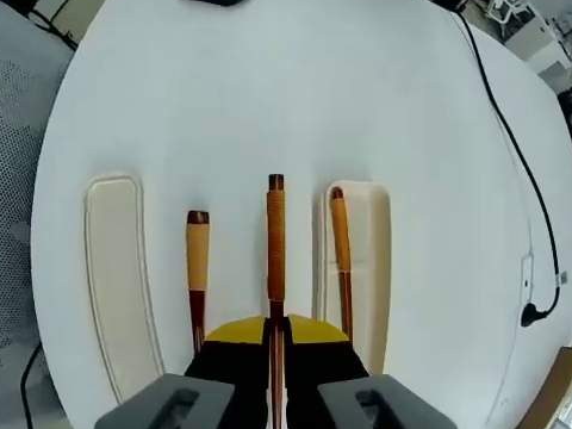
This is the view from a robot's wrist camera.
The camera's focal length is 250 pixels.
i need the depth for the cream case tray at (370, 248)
It's about 185 millimetres away.
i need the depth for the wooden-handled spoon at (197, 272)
It's about 166 millimetres away.
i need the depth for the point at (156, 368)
It's about 152 millimetres away.
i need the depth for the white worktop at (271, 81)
It's about 198 millimetres away.
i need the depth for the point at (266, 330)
It's about 95 millimetres away.
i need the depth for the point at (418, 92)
It's about 225 millimetres away.
